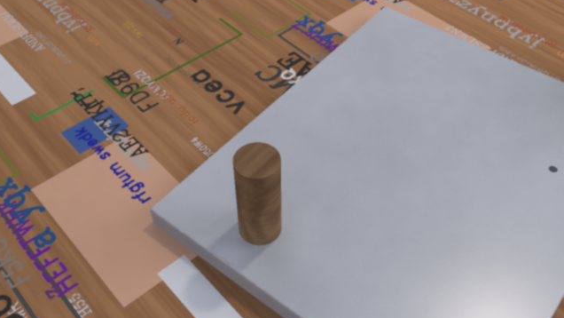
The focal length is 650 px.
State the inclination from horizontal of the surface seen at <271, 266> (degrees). Roughly 0°
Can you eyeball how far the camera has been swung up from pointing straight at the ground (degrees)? Roughly 41°
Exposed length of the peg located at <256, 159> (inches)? Roughly 2 inches
